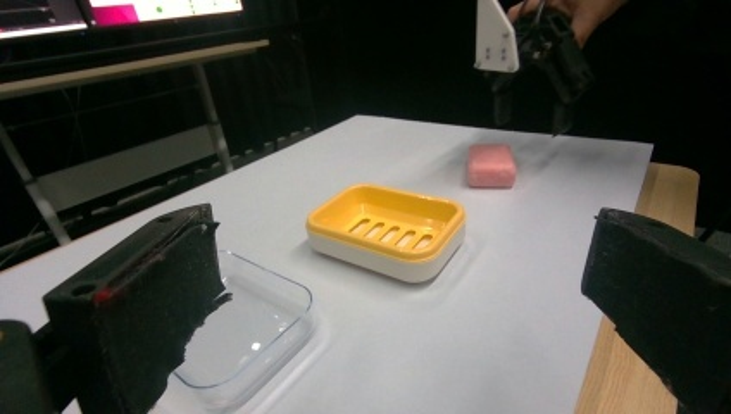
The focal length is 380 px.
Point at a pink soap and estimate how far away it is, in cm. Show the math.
Pixel: (490, 164)
Edge pixels: (468, 165), (514, 165)
Apparent size = 514 - 468 = 46 px
Physical size ~ 5.1 cm
Depth = focal length * physical size / apparent size = 380 * 5.1 / 46 = 42.1 cm
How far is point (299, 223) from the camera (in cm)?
41.3
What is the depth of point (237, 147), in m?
2.379
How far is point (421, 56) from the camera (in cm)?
109.2
